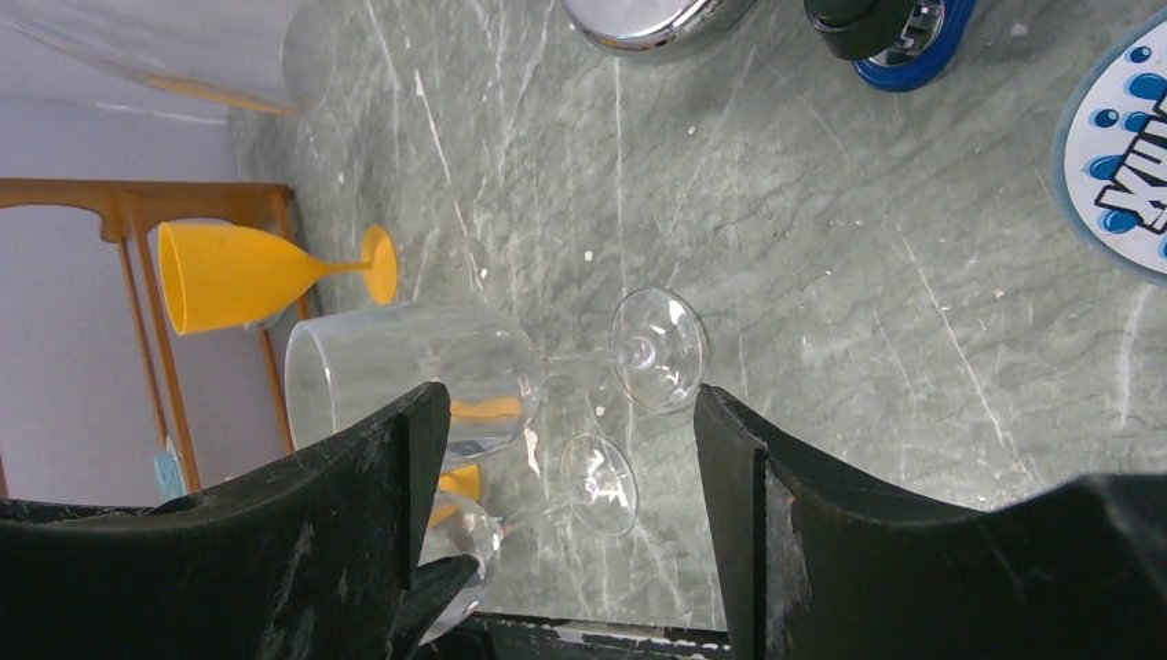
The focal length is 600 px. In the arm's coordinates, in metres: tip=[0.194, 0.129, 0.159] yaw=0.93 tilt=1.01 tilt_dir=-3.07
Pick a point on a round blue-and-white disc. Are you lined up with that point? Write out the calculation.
Round blue-and-white disc: pixel (1122, 153)
Spot straight below the gripper: (841, 329)
Error right in the image ~ 0.091 m
Error up in the image ~ 0.059 m
Image right, in the arm's axes = (cos(yaw), sin(yaw)) = (cos(0.93), sin(0.93)) = (0.598, 0.802)
Image up, in the arm's axes = (-sin(yaw), cos(yaw)) = (-0.802, 0.598)
Move = error right * image right + error up * image up = 0.091 * (0.598, 0.802) + 0.059 * (-0.802, 0.598) = (0.007, 0.108) m
New position = tip + move = (0.194, 0.129) + (0.007, 0.108) = (0.201, 0.237) m
Length of the move = sqrt(0.007**2 + 0.108**2) = 0.108 m
Lined up (within 0.02 m)? 0.108 >= 0.02, so no
